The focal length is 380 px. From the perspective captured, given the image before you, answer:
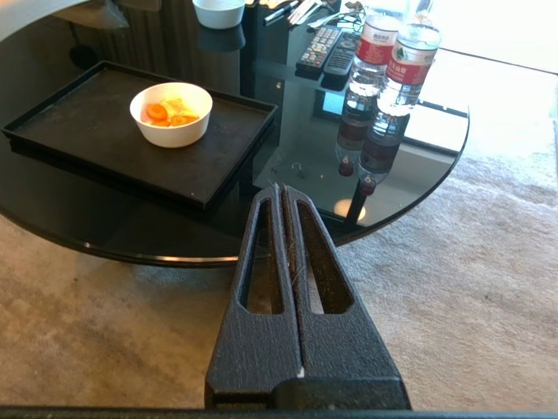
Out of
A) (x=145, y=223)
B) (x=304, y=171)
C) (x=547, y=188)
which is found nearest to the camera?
(x=145, y=223)

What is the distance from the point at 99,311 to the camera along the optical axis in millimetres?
796

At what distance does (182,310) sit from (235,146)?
17.32 inches

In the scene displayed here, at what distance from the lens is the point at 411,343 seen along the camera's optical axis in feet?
2.686

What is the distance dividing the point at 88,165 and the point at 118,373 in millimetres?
451

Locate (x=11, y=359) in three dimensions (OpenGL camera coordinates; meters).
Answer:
(-0.548, -0.306, -0.712)

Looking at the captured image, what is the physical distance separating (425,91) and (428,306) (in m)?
0.482

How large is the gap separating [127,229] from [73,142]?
200 millimetres

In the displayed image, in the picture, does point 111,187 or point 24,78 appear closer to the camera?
point 111,187

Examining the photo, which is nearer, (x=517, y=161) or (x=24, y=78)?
(x=24, y=78)

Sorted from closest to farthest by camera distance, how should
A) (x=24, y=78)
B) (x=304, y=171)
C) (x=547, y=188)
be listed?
(x=304, y=171)
(x=24, y=78)
(x=547, y=188)

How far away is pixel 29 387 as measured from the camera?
683mm

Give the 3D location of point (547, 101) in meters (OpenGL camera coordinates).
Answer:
(1.046, 0.421, -1.520)

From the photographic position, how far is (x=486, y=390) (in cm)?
77.3

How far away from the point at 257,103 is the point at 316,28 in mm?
359

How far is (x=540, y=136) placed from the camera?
4.469ft

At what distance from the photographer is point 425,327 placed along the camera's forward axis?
0.845 m

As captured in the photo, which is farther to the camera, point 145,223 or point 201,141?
point 201,141

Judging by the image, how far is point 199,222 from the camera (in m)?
0.457

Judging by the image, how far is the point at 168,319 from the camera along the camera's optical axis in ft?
2.618

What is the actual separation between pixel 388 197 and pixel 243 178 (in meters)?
0.199

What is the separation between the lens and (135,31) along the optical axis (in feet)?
2.638

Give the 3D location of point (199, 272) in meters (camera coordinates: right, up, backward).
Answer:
(-0.194, -0.151, -0.883)
